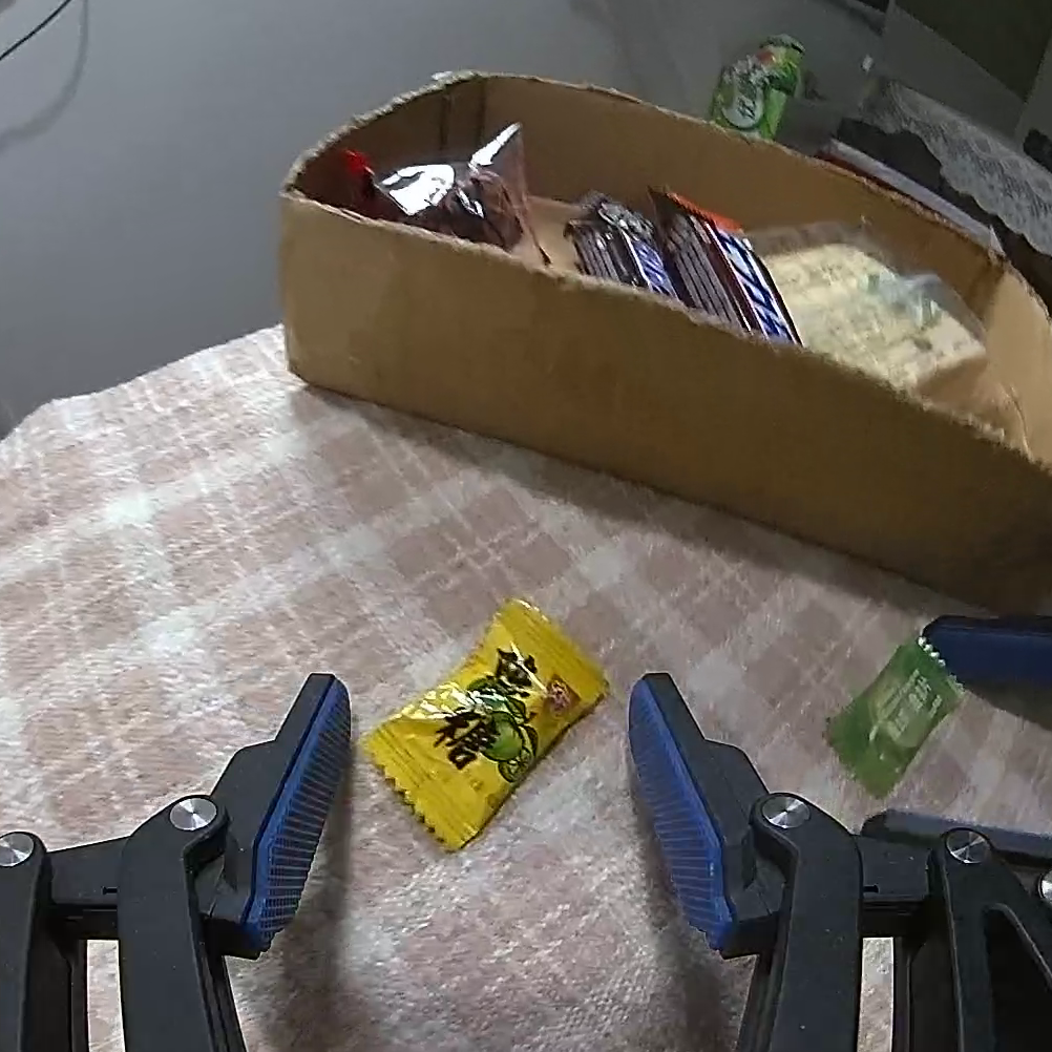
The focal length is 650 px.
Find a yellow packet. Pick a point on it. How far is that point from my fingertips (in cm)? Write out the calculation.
Where the fingertips would meet: pixel (491, 688), depth ≈ 13.1 cm
Yellow packet: pixel (470, 735), depth ≈ 11.8 cm
Ahead = object depth - fingertip depth = 11.8 - 13.1 = -1.3 cm
Right of the fingertips ≈ -0.4 cm
Down from the fingertips ≈ 0.6 cm
Distance = √(ahead² + right² + down²) = √((-1.3)² + (-0.4)² + 0.6²) = 1.5 cm
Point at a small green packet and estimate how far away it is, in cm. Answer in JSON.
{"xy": [913, 693], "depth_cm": 14.1}
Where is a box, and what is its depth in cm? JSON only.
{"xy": [477, 337], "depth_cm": 14.3}
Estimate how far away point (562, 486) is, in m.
0.171
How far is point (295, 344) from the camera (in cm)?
17.0
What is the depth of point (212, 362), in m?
0.188
